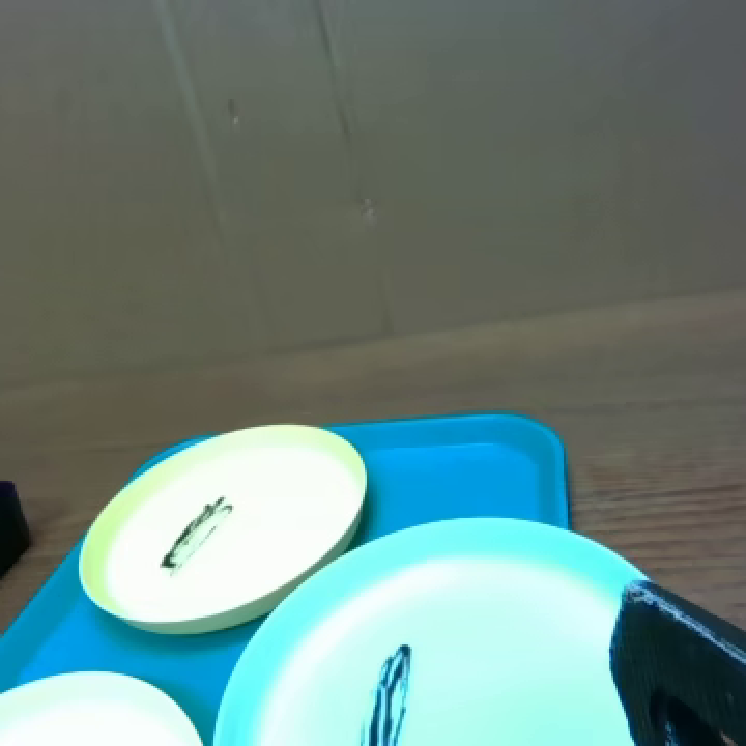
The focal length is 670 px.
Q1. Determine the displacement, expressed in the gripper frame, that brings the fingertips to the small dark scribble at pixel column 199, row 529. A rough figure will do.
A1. 6 centimeters left; 20 centimeters down; 28 centimeters forward

